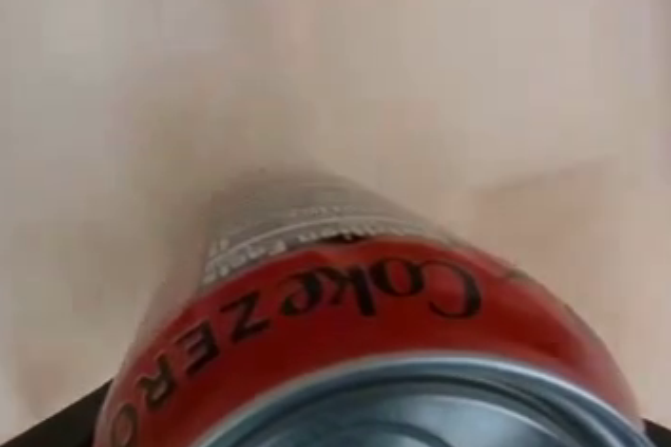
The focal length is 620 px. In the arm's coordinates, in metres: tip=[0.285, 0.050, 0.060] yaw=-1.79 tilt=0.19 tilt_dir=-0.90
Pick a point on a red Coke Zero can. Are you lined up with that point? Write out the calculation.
Red Coke Zero can: at (381, 444)
Going straight down, the gripper lands at: (342, 396)
Gap right in the picture ≈ -0.006 m, after correcting for the viewing angle (in raw pixels, the point is right of the landing spot)
Gap up in the picture ≈ 0.012 m, after correcting for the viewing angle (in raw pixels, the point is below the landing spot)
Picture right, in the arm's axes = (cos(yaw), sin(yaw)) = (cos(-1.79), sin(-1.79)) = (-0.217, -0.976)
Picture up, in the arm's axes = (-sin(yaw), cos(yaw)) = (0.976, -0.217)
Move = gap right × picture right + gap up × picture up = -0.006 × (-0.217, -0.976) + 0.012 × (0.976, -0.217) = (0.013, 0.003) m
New position = tip + move = (0.285, 0.050) + (0.013, 0.003) = (0.298, 0.053) m
Length of the move = √(0.013² + 0.003²) = 0.013 m
Lined up (within 0.02 m)? 0.013 < 0.02, so yes
